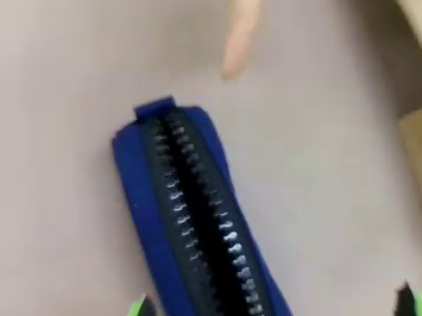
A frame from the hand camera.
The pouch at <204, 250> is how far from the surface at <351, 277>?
~7.1 inches

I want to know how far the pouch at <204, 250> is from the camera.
~10.2 inches

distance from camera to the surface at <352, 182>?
~15.4 inches

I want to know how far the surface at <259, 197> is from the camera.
~14.7 inches

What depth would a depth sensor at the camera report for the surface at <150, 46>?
~15.1 inches

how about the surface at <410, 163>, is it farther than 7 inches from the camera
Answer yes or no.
Yes

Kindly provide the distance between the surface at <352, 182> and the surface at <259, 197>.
~3.7 inches

